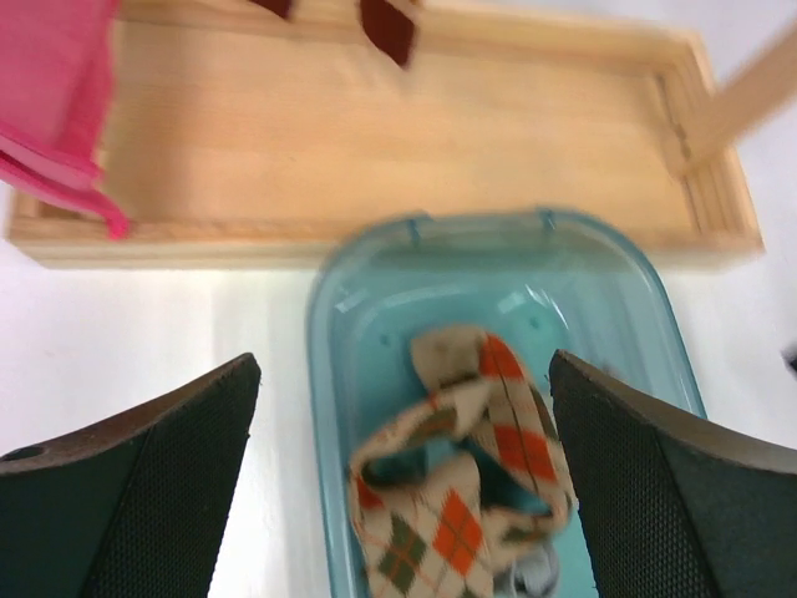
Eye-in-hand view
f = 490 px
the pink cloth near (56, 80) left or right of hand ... left
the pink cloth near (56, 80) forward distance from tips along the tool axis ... 0.186m
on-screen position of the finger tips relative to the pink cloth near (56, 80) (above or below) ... below
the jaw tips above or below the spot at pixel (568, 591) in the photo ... above
